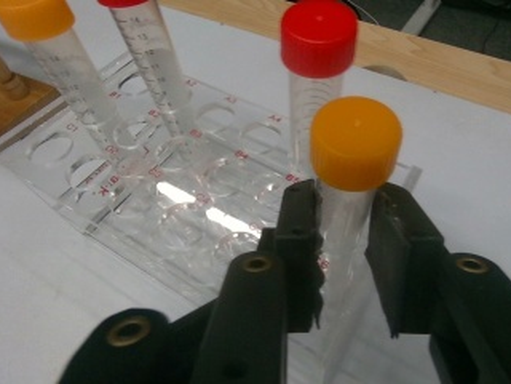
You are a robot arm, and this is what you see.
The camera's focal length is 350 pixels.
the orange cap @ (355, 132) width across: 1.6 cm
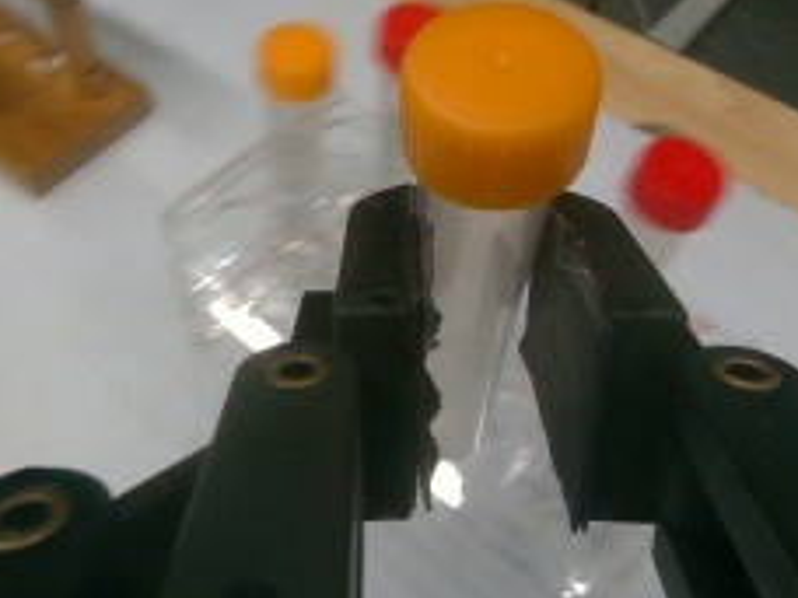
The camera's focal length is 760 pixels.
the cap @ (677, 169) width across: 1.8 cm
